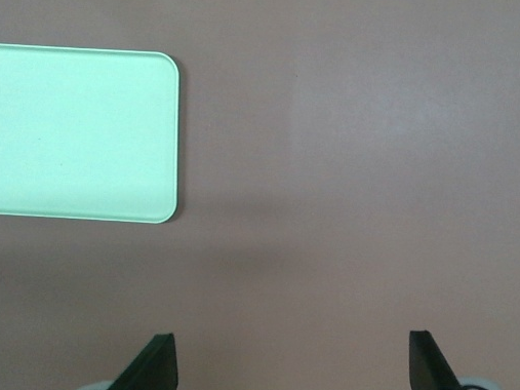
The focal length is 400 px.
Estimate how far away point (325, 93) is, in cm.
61.3
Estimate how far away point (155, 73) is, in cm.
61.2
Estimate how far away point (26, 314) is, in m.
0.659
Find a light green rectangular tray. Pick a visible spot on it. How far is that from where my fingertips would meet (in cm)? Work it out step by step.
Where the fingertips would meet: pixel (293, 338), depth ≈ 16.4 cm
Light green rectangular tray: pixel (83, 119), depth ≈ 62.1 cm
Ahead = object depth − fingertip depth = 62.1 − 16.4 = 45.7 cm
Right of the fingertips ≈ -36.1 cm
Down from the fingertips ≈ -17.6 cm
Total distance = √(ahead² + right² + down²) = √(45.7² + (-36.1)² + (-17.6)²) = 60.8 cm
